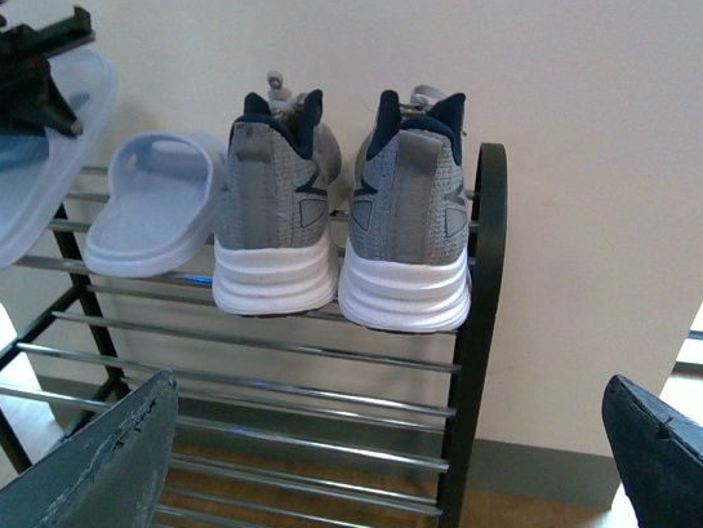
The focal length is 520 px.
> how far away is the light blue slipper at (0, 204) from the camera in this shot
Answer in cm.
38.4 cm, roughly.
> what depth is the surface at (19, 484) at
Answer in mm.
It's about 67 mm away.
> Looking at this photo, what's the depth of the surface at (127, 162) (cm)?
43.9 cm.
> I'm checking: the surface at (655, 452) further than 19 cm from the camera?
No
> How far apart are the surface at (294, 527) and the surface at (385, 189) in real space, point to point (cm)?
About 65.3 cm, straight-line.
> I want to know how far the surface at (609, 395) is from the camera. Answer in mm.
Depth: 96 mm.
